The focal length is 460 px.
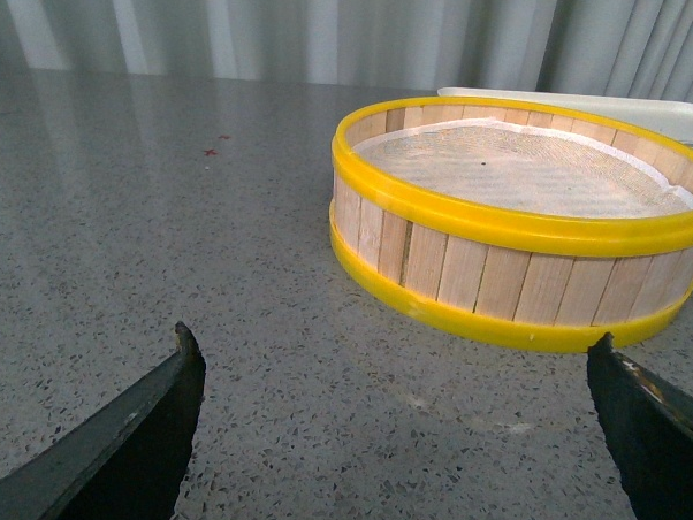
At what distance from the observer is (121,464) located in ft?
0.225

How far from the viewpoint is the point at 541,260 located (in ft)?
0.622

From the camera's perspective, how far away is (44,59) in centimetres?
72.8

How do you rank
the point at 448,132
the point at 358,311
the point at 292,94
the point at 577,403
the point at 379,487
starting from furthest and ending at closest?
the point at 292,94
the point at 448,132
the point at 358,311
the point at 577,403
the point at 379,487

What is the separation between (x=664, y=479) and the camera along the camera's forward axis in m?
0.077

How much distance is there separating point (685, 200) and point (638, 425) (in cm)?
23.9

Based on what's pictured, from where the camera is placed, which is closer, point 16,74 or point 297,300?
point 297,300

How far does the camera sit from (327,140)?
0.475 meters

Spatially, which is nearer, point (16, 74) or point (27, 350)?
point (27, 350)

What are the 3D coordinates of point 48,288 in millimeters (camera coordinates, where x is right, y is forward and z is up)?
(-156, 240, -15)

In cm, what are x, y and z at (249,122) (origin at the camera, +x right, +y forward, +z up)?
(-11.1, 52.7, 15.7)

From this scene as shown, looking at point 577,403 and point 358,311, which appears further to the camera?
point 358,311

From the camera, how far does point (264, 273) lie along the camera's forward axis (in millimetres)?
260

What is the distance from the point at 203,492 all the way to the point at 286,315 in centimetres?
9.5

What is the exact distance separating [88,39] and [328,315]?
753mm

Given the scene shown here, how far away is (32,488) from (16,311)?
0.202 meters

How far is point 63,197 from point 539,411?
0.340m

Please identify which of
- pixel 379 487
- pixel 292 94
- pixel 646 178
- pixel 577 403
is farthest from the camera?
pixel 292 94

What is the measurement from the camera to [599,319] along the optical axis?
0.674 feet

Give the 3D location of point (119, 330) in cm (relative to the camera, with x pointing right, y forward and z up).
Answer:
(-10.6, 21.4, -3.3)

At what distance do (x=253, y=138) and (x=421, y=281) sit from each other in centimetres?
31.8

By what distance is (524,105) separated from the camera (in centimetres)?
36.0

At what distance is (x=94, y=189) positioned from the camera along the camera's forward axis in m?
0.349
